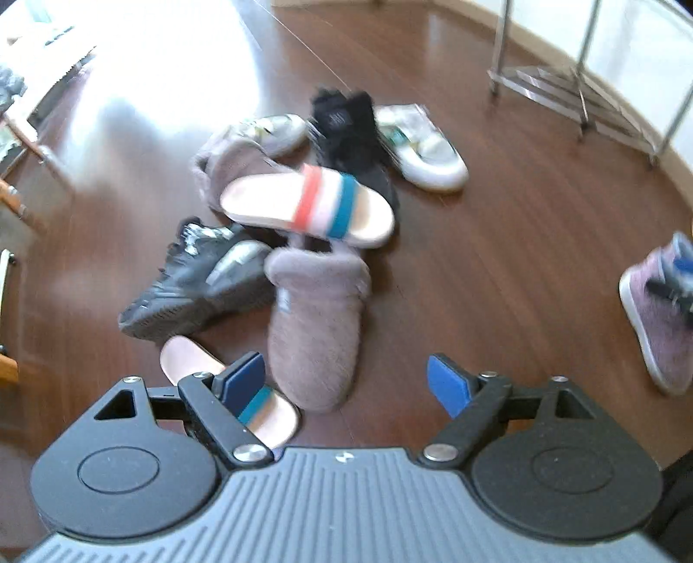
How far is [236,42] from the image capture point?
0.977 meters

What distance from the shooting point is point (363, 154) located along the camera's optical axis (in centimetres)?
47.4

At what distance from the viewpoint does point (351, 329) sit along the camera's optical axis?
39.2cm

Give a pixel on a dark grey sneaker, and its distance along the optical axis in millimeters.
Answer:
[191, 286], 401 millimeters

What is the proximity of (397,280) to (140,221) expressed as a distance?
55.6 cm

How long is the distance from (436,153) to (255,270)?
1.130ft

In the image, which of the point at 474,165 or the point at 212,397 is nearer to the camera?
the point at 212,397

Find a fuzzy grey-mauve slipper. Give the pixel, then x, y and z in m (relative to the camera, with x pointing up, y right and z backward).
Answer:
[314, 321], at (-0.044, -0.039, -0.377)

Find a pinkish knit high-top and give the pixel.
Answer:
(658,312)

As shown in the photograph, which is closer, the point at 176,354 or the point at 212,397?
the point at 212,397

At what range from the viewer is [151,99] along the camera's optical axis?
871 mm

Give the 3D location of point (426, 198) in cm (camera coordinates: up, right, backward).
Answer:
(14.2, 13.2, -52.6)

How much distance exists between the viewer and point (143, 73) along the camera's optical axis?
104.6 cm

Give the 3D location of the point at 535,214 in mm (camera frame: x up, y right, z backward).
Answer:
(120, 328, -492)

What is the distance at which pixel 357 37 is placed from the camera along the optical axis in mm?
849

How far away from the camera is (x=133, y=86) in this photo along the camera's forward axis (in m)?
0.992

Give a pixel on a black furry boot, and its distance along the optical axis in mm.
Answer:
(347, 134), 456 mm

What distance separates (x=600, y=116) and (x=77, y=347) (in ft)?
4.517

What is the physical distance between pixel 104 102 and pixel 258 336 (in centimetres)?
146.4

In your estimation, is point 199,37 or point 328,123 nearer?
point 328,123

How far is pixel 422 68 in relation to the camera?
72.2cm
